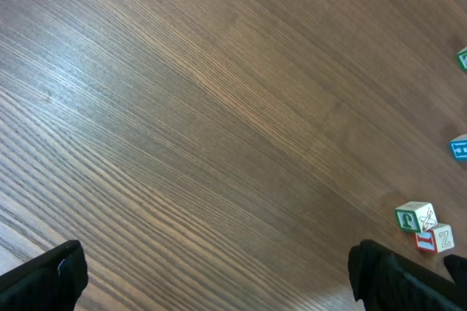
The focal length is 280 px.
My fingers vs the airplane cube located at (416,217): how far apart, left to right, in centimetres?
From here, 24.0 cm to the right.

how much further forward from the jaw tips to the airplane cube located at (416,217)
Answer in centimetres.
Roughly 20.5 cm.

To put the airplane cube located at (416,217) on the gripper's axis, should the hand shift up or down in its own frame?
It's down in the gripper's frame.

